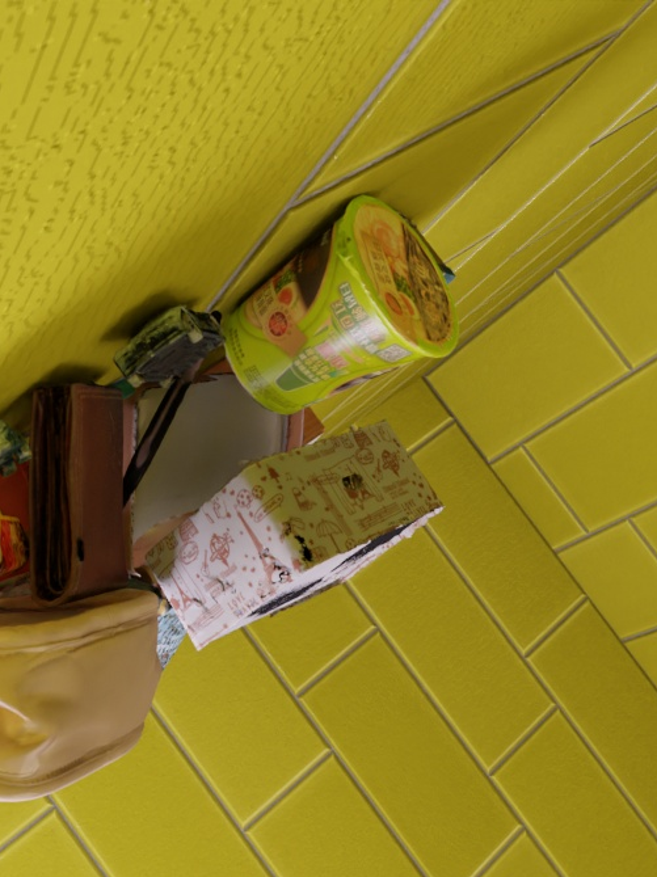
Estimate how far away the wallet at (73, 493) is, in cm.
68.0
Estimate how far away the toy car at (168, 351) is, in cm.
67.3
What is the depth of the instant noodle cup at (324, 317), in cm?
77.2
